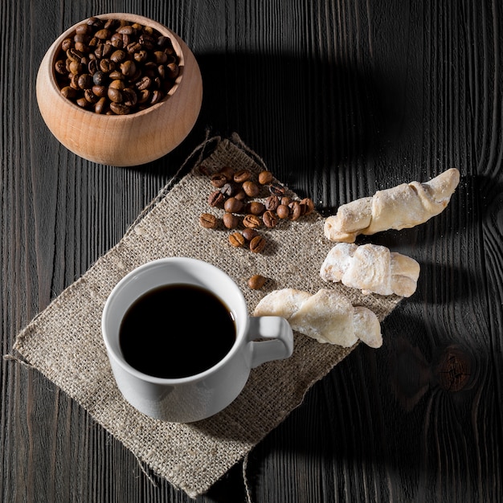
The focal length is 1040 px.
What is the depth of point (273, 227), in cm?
65.9
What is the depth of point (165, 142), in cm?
64.7
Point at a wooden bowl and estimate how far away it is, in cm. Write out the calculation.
Pixel: (123, 128)
Endpoints: (42, 117), (200, 104)
Size in pixels = √((200 − 42)² + (117 − 104)²) = 159 px
Real size ≈ 9.7 cm
Depth = focal length × real size ÷ size in pixels = 1040 × 9.7 ÷ 159 = 63.4 cm
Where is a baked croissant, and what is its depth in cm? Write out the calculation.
Pixel: (393, 208)
Endpoints: (325, 232), (459, 181)
Size in pixels = √((459 − 325)² + (232 − 181)²) = 143 px
Real size ≈ 8.9 cm
Depth = focal length × real size ÷ size in pixels = 1040 × 8.9 ÷ 143 = 64.7 cm
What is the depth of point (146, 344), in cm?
56.9
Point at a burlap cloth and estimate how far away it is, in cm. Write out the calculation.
Pixel: (184, 236)
Endpoints: (113, 432), (290, 194)
Size in pixels = √((290 − 113)² + (432 − 194)²) = 297 px
Real size ≈ 18.2 cm
Depth = focal length × real size ÷ size in pixels = 1040 × 18.2 ÷ 297 = 63.7 cm
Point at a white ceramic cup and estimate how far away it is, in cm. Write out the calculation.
Pixel: (204, 382)
Endpoints: (101, 325), (288, 357)
Size in pixels = √((288 − 101)² + (357 − 325)²) = 190 px
Real size ≈ 10.2 cm
Depth = focal length × real size ÷ size in pixels = 1040 × 10.2 ÷ 190 = 55.8 cm
